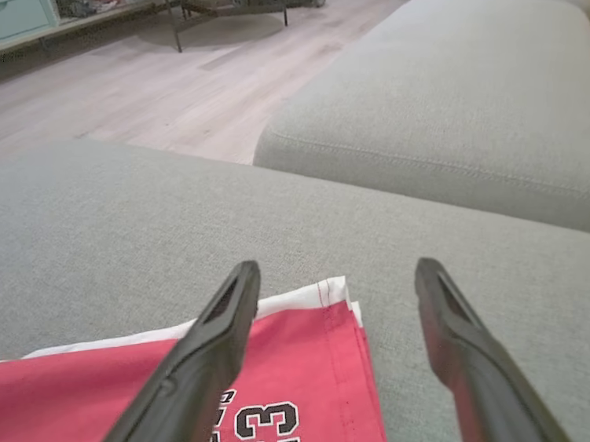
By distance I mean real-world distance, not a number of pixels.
**What is the distance between the spot at pixel (x=306, y=33) and the spot at pixel (x=441, y=410), measured point to point?**
approximately 2.18 m

**Work out whether the spot at pixel (x=441, y=410) or the spot at pixel (x=222, y=85) is the more distant one.**
the spot at pixel (x=222, y=85)

**Checking: how far is the spot at pixel (x=224, y=12) from the spot at pixel (x=87, y=263)?**
approximately 2.36 m

**Work out which of the spot at pixel (x=87, y=263) and the spot at pixel (x=224, y=12) is closer to the camera.**
the spot at pixel (x=87, y=263)

**Depth of the spot at pixel (x=306, y=33) from the viewer?**
approximately 2.07 m

